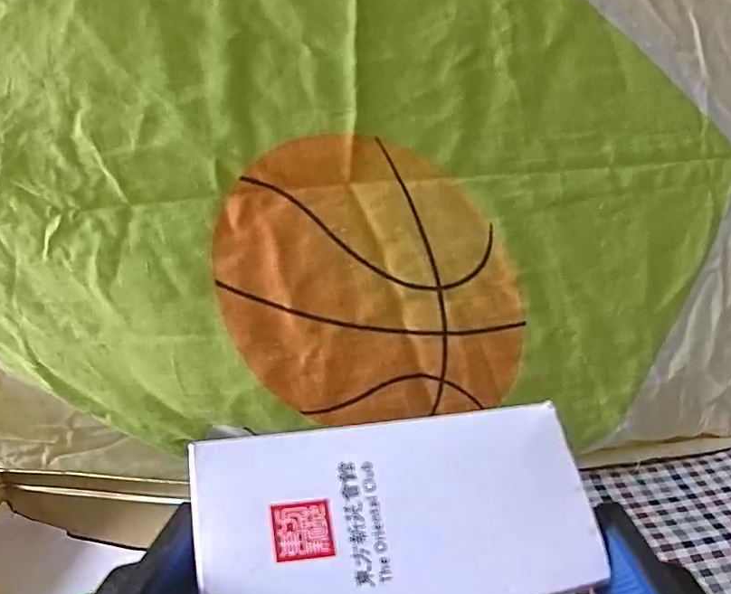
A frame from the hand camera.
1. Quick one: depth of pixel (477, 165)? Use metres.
About 0.259m
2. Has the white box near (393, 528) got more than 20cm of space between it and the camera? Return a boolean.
False
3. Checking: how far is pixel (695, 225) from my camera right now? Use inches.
About 10.9in
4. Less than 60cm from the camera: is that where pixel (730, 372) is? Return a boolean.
True
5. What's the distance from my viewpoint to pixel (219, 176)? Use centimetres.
About 24.8cm
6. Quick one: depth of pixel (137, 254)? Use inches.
About 9.8in
